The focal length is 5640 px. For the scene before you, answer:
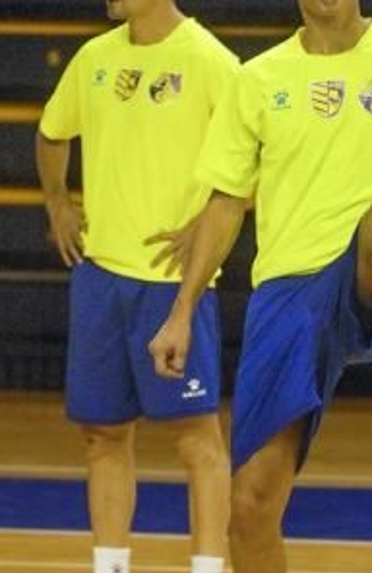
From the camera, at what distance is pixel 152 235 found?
14838 mm

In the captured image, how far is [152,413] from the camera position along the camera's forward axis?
48.9ft

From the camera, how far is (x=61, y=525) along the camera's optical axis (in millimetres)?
18330

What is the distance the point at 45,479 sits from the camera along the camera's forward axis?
20.4 m

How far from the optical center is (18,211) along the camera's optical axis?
2584 centimetres

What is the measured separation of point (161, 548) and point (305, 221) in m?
5.00

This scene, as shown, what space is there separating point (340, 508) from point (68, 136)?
12.6 feet

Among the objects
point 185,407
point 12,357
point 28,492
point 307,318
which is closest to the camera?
point 307,318

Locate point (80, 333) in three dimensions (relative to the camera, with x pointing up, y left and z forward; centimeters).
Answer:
(-13, 28, 1519)

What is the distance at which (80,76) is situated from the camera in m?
15.4

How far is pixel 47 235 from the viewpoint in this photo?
25.6m

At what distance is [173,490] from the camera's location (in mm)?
19997

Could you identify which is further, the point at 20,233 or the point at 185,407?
the point at 20,233

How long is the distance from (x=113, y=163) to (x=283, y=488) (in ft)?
9.58

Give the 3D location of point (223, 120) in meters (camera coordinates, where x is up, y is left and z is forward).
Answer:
(0.37, -0.09, 12.74)

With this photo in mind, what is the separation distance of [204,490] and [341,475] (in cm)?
562

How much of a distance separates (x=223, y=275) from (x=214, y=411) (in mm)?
10440

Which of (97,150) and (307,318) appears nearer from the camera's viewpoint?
(307,318)

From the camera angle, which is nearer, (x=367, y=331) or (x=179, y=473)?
(x=367, y=331)

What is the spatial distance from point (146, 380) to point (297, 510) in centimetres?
418

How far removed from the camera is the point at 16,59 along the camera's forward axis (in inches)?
1031

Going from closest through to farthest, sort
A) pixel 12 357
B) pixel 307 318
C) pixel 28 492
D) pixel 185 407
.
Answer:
pixel 307 318
pixel 185 407
pixel 28 492
pixel 12 357

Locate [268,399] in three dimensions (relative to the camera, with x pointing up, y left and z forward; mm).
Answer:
(-249, -181, 12401)
